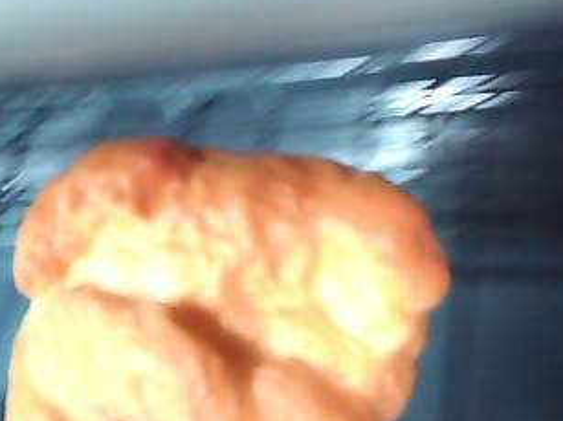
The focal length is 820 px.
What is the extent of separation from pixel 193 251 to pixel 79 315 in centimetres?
1.4

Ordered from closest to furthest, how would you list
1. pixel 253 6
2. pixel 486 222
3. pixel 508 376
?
1. pixel 253 6
2. pixel 508 376
3. pixel 486 222

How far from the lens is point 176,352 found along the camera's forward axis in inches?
3.25

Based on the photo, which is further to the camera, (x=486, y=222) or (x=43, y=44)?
(x=486, y=222)

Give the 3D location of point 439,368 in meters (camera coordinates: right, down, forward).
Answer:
(0.040, 0.040, 0.213)

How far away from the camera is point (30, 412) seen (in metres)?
0.087

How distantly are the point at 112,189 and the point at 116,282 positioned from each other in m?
0.010

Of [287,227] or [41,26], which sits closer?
[287,227]

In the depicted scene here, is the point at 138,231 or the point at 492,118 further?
the point at 492,118

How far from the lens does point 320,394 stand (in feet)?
0.282

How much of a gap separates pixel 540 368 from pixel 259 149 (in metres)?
0.105

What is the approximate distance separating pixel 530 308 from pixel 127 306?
0.500 ft

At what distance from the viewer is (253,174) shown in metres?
0.095

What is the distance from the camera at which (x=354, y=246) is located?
0.301 ft

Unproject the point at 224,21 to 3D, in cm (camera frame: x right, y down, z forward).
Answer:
(-1.2, -4.1, 18.2)

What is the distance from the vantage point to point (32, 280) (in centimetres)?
9.2

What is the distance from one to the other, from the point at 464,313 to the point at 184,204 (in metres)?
0.144

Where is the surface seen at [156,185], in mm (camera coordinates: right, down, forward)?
(-14, -3, 91)

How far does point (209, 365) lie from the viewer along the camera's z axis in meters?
0.083

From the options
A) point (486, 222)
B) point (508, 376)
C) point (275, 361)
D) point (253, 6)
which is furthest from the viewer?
point (486, 222)

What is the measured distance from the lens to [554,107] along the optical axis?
0.800 feet

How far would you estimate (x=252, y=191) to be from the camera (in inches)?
3.65
